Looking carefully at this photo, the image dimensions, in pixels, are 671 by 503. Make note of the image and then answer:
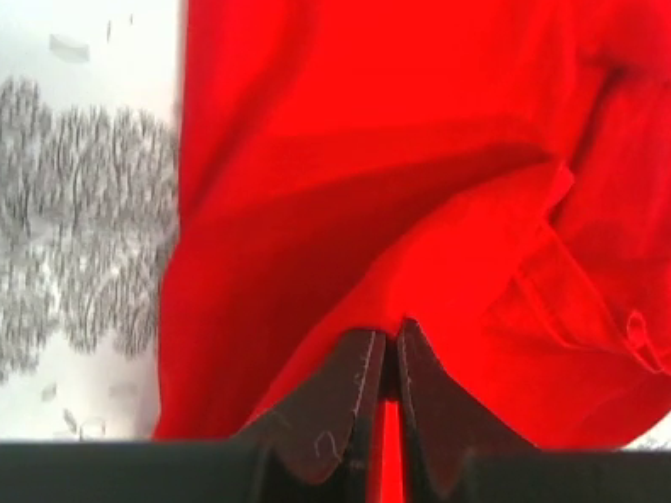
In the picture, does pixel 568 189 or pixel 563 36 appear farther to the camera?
pixel 568 189

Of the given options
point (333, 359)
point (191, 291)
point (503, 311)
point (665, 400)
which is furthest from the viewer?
point (665, 400)

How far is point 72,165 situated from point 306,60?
0.062 metres

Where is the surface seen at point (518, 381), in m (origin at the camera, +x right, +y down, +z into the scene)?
(0.066, 0.047, 0.234)

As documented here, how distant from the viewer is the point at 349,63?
17.9cm

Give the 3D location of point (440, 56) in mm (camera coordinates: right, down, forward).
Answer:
(31, -56, 190)

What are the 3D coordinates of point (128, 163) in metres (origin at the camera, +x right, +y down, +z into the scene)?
(-0.051, -0.022, 0.169)

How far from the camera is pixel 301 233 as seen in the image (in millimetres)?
192

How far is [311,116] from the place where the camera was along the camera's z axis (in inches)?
7.09

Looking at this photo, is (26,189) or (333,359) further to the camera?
(26,189)

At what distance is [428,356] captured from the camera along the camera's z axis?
4.48 inches

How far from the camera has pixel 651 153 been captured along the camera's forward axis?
244 mm

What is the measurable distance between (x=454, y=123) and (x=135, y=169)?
9.4cm

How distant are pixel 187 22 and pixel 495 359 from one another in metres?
0.144

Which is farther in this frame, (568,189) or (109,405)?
(568,189)

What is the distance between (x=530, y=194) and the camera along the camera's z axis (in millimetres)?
214

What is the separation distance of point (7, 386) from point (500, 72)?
16.4 cm

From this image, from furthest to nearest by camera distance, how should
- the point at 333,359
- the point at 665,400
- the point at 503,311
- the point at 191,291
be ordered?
the point at 665,400 → the point at 503,311 → the point at 191,291 → the point at 333,359

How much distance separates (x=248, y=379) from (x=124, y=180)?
6.9 centimetres

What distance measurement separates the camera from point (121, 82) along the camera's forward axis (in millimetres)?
159

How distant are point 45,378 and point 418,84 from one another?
131 mm

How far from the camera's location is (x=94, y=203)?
0.556 ft

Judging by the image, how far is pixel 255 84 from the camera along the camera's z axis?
170 millimetres
